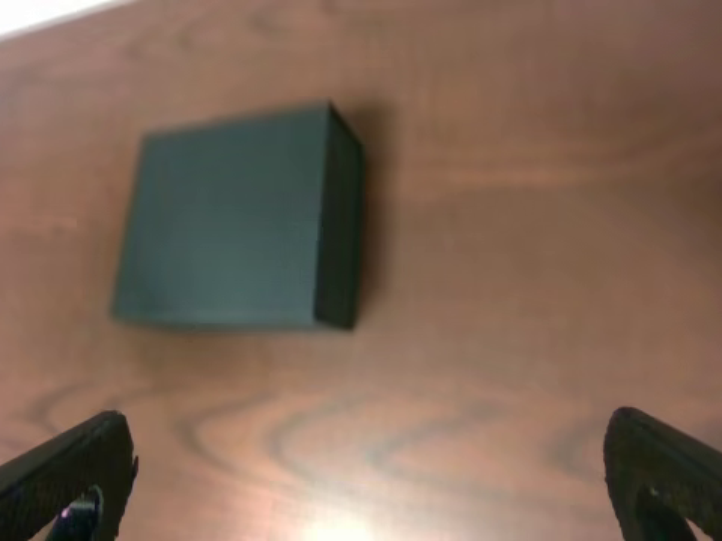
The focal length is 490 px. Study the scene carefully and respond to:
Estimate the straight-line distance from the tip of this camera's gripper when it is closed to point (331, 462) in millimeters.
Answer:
338

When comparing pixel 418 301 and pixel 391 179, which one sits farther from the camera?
pixel 391 179

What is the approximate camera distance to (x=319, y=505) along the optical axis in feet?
1.319

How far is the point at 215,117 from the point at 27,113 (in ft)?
1.130

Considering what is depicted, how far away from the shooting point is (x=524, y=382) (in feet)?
1.223

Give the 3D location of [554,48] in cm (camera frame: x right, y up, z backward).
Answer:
(17.5, 20.0, -43.7)

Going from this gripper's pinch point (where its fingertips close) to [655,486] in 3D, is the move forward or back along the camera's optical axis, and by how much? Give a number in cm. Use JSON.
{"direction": "back", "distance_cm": 1.9}

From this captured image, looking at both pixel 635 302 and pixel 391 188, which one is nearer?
pixel 635 302

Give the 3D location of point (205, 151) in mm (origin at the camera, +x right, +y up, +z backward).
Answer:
(-139, 107, -435)

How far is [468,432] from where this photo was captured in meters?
0.377

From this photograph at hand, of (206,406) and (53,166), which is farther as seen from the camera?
(53,166)

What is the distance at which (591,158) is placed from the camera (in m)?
0.400

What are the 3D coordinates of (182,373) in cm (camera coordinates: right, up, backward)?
(-17.7, -10.2, -48.4)

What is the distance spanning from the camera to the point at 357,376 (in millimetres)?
420

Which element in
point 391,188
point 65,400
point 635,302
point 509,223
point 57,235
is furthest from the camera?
point 57,235

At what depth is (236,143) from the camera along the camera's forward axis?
42.4 cm

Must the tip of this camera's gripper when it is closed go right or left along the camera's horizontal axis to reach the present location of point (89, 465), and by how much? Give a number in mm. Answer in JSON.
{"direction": "left", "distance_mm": 46}

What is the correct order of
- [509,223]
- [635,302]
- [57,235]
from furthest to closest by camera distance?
[57,235], [509,223], [635,302]

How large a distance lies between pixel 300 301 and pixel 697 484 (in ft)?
1.012

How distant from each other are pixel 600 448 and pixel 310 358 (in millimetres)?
240

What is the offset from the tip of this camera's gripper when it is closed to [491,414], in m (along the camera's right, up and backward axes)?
(0.100, -0.076, -0.280)

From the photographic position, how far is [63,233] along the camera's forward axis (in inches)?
23.63

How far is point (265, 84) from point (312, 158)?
0.209 m

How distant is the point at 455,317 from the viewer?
0.405 metres

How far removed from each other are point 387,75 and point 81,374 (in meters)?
0.456

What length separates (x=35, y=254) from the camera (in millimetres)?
609

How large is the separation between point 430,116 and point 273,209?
0.182 meters
